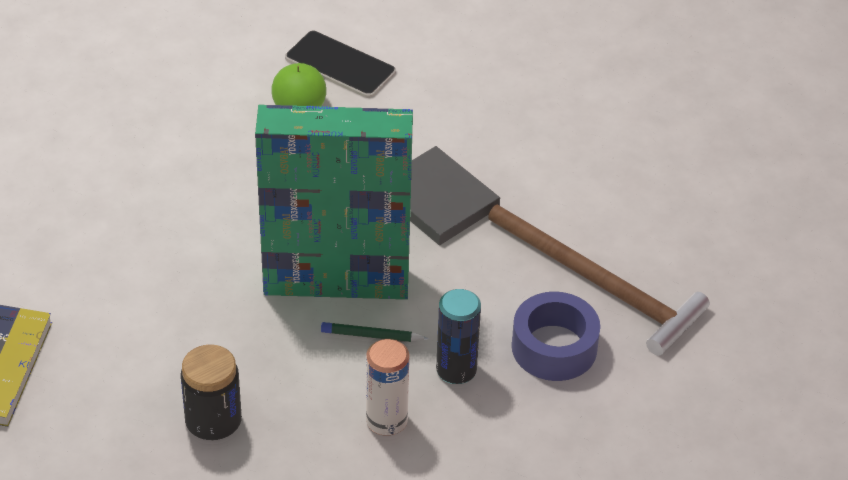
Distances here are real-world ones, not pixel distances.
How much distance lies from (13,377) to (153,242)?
0.986ft

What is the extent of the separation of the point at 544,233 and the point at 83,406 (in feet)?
2.192

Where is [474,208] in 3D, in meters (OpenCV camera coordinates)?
(0.070, -0.044, 2.800)

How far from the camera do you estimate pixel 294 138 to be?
98.23 inches

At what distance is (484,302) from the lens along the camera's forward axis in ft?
8.896

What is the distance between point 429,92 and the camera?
2992 millimetres

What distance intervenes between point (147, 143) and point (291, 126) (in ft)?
1.533

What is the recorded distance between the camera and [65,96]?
9.737 feet

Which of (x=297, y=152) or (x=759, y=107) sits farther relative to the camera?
(x=759, y=107)

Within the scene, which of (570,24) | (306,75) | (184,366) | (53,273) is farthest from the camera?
(570,24)

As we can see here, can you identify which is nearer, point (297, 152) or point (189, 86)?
point (297, 152)

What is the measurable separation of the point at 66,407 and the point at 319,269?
375 millimetres

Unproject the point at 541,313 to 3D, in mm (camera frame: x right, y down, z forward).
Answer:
(155, 97, 2661)

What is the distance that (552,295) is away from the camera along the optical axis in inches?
104.67

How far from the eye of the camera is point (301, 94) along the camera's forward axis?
2896 mm

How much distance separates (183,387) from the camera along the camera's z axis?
2.487 m

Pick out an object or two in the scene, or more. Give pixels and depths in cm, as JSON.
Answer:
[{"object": "can", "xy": [458, 336], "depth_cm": 253.9}]

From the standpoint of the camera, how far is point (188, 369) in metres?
2.475
